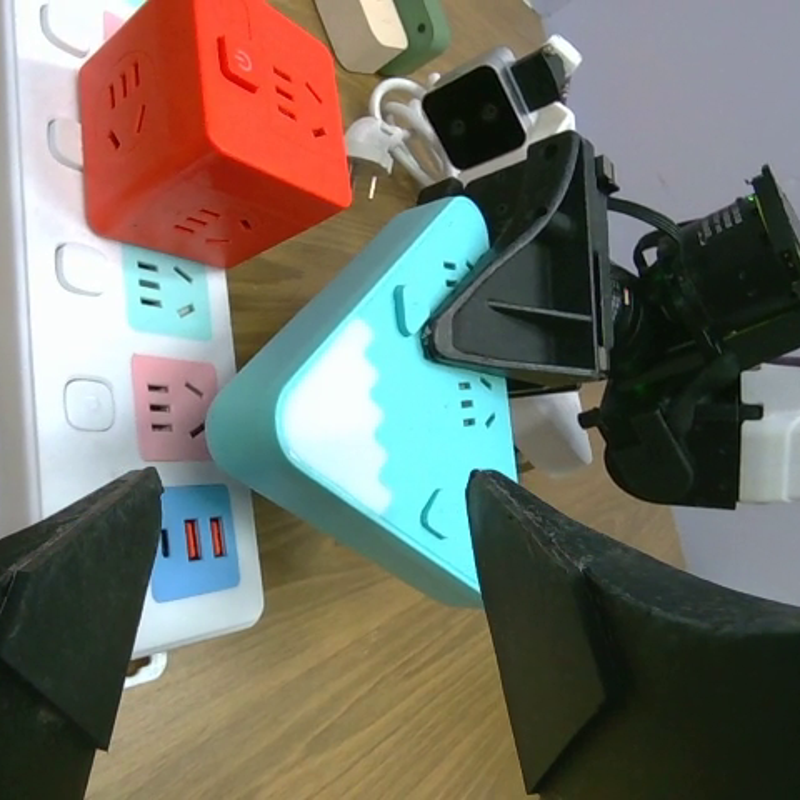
As seen in the photo, from the white power strip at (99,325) the gripper is off to the right.
In this image, the closer of the red cube adaptor and the white plug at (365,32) to the gripper's fingertips is the red cube adaptor.
Compared with the white power strip, the white plug is, in distance from the camera, farther.
Considering only the image's vertical axis, the way the white power strip lies from the white plug is down.
